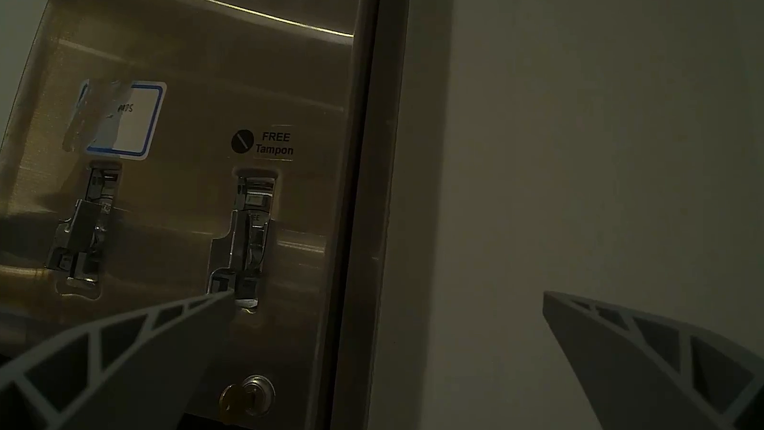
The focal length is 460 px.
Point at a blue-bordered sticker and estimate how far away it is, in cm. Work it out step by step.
Position in the image: (124, 133)
Edge pixels: (115, 156), (140, 81)
Span in the image = sqrt((140 - 115)**2 + (156 - 81)**2) = 79 px
Actual span ~ 5.8 cm
Depth = focal length * actual span / span in the image = 460 * 5.8 / 79 = 33.8 cm
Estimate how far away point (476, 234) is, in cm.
30.4
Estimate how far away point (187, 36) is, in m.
0.331
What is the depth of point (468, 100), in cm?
33.3
